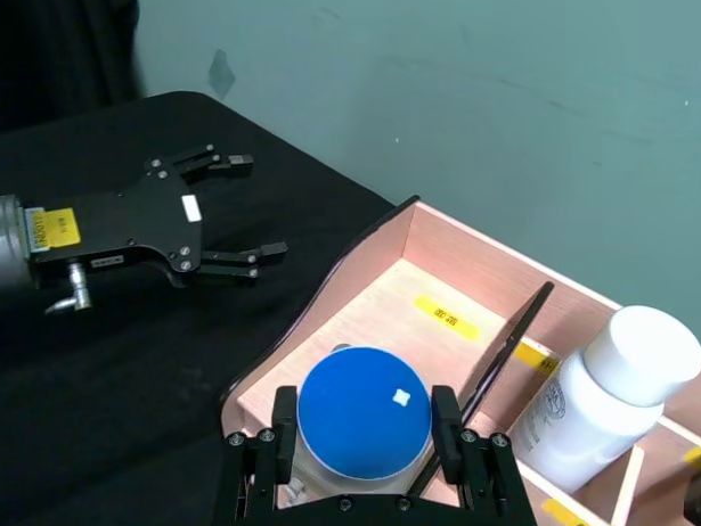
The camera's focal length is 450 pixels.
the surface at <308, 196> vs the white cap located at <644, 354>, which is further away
Looks like the surface at <308, 196>.

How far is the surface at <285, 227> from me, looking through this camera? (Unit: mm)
Close to 507 millimeters.

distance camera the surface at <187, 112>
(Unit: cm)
Around 68.7 centimeters.

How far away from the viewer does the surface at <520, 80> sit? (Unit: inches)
Approximately 15.8 inches.

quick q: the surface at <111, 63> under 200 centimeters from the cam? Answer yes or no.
Yes

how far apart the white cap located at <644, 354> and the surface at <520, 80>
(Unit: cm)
Around 30.4 centimeters, point to point.

